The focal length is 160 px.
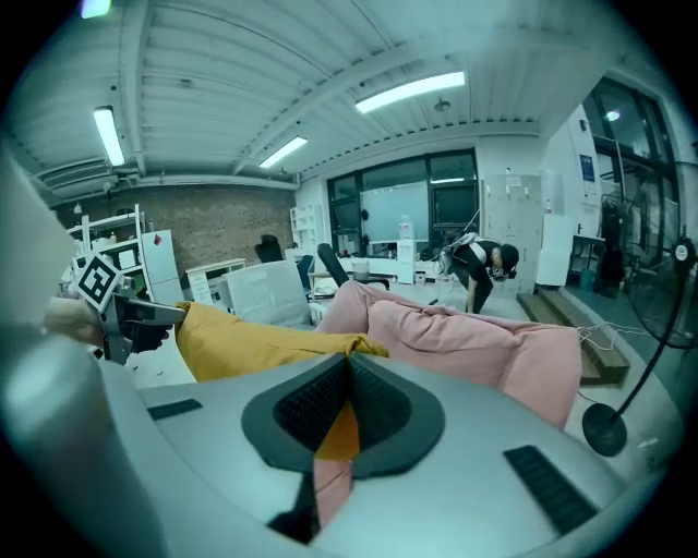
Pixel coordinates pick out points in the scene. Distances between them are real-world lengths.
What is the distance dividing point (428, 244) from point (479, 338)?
3.27 metres

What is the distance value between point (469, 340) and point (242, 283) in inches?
40.87

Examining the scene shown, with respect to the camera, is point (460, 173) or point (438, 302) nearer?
point (438, 302)

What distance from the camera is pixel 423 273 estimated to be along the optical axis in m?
2.94

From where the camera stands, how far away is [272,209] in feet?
13.48

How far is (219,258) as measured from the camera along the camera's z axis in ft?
10.36

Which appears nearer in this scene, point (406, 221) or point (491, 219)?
point (491, 219)

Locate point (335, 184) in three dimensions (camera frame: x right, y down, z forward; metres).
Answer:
(-0.373, -2.415, 4.097)

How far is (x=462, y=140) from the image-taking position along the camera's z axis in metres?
2.06

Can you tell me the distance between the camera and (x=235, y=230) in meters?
3.39

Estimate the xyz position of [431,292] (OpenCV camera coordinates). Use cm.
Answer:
(129.0, 28.5, 242.6)

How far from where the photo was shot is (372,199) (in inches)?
143.85

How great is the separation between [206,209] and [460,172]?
5235 millimetres

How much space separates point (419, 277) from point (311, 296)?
2129 millimetres

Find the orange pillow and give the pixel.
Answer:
(252, 338)

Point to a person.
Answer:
[480,268]

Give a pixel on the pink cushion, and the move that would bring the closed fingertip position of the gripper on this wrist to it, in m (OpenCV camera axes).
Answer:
(468,338), offset (0.245, 0.075, 0.169)

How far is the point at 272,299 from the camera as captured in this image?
37.14 inches

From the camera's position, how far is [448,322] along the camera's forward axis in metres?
0.32

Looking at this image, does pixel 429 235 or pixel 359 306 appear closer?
pixel 359 306
